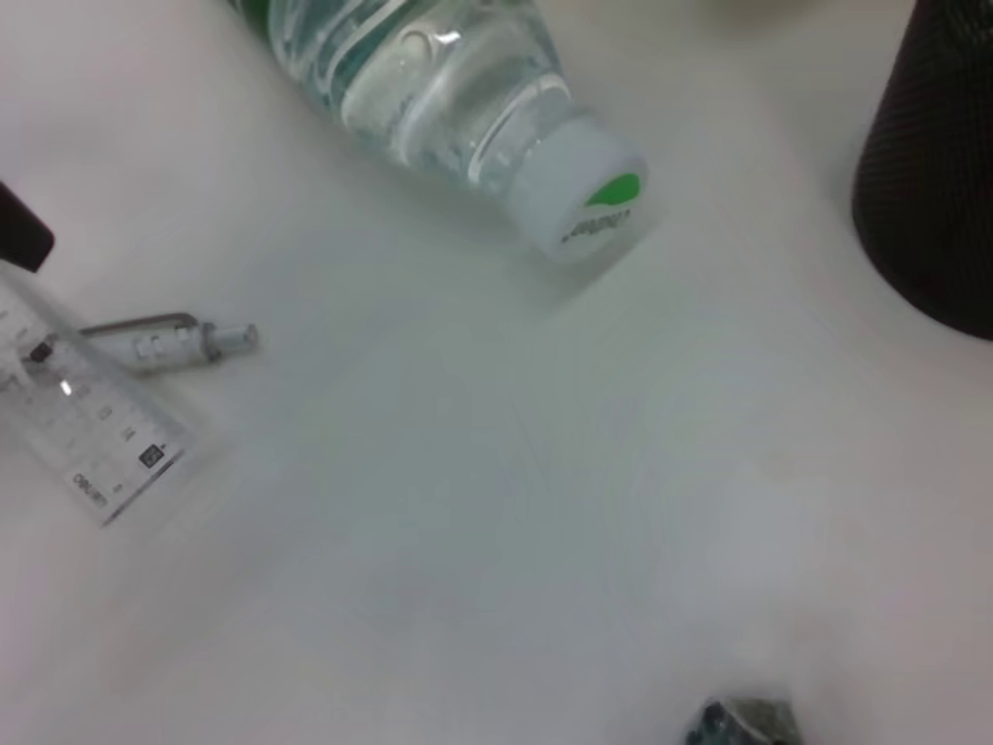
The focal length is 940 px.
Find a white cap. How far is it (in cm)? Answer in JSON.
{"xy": [577, 187], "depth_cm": 21.1}
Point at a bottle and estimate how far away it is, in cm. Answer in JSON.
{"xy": [450, 86], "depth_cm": 21.9}
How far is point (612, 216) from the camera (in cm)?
22.4
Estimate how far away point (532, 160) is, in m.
0.214
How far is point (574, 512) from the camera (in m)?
0.227
